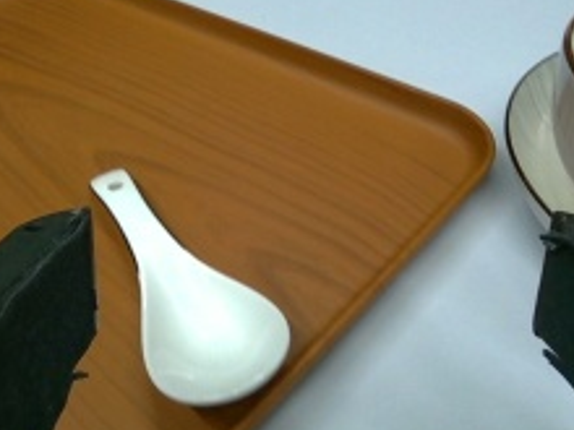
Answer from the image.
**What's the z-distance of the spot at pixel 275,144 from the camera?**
26.1 cm

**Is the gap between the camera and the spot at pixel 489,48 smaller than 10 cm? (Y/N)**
N

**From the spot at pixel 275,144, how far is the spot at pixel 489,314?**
11.9 cm

